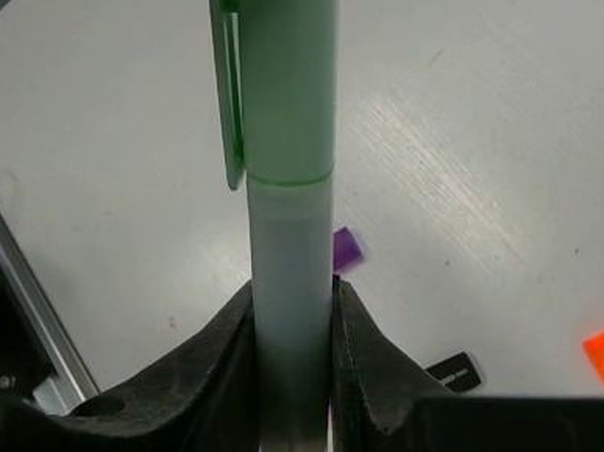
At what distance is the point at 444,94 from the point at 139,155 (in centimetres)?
26.6

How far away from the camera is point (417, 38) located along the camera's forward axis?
477mm

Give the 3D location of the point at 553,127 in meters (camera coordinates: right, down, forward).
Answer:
(0.179, -0.071, 0.430)

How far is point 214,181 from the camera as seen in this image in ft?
1.678

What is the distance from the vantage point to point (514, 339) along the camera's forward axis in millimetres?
411

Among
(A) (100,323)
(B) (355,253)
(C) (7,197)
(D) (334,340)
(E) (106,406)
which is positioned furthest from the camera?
(C) (7,197)

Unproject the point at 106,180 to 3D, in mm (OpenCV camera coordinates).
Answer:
(-173, -41, 549)

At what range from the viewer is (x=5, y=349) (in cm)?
53.4

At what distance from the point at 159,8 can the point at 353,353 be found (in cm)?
53.8

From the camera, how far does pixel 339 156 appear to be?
480 millimetres

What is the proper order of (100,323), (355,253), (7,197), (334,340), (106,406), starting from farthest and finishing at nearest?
(7,197) > (100,323) > (355,253) > (334,340) > (106,406)

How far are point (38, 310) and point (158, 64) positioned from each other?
24.1 cm

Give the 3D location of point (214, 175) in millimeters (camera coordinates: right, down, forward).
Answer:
(-73, -42, 513)

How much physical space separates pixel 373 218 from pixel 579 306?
155 mm

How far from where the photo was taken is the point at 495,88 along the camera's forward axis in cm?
44.9

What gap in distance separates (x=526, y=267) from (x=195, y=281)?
25.4 cm

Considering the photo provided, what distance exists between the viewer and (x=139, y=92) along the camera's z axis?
55.6 centimetres

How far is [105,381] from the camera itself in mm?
510

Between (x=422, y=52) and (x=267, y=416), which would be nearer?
(x=267, y=416)

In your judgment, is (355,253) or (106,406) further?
(355,253)

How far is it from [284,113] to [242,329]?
0.041 m

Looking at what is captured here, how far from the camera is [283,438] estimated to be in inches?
4.88
